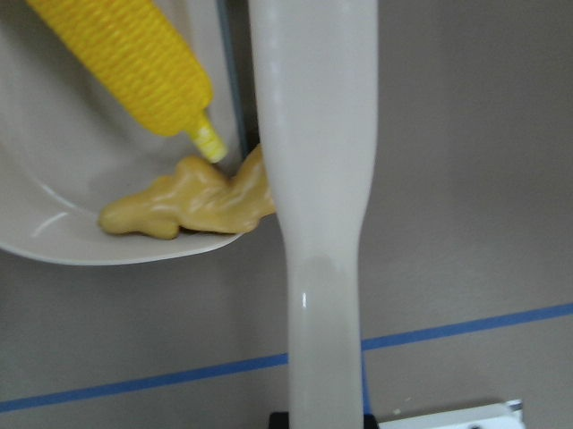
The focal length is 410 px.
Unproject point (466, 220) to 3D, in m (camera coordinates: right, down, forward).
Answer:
(0.128, 0.005, 0.298)

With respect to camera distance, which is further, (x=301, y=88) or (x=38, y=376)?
(x=38, y=376)

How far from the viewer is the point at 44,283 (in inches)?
11.75

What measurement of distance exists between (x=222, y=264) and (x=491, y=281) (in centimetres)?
20.3

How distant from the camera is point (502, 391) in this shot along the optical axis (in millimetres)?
342

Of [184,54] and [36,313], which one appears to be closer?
[184,54]

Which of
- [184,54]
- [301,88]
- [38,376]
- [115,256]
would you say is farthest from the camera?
[38,376]

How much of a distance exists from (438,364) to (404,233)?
118 mm

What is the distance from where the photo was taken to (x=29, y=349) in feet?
1.03

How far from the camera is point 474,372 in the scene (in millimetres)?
336

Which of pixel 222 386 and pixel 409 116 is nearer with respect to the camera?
pixel 409 116

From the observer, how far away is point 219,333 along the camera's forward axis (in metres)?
0.32

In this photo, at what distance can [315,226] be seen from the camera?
0.420 ft

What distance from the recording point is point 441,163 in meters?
0.28

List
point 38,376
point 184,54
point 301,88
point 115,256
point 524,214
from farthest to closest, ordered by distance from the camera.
point 38,376
point 524,214
point 115,256
point 184,54
point 301,88

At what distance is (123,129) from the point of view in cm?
26.8

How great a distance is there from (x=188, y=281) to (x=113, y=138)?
112 mm

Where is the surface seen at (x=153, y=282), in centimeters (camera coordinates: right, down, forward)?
(-9.8, 5.1, 30.2)

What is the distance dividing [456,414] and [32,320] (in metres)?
0.34

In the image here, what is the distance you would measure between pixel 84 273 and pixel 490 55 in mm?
313

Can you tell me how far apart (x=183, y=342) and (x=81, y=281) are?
3.41 inches

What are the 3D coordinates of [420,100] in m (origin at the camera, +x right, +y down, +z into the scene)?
(0.087, -0.074, 0.271)

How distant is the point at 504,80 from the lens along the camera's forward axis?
270mm
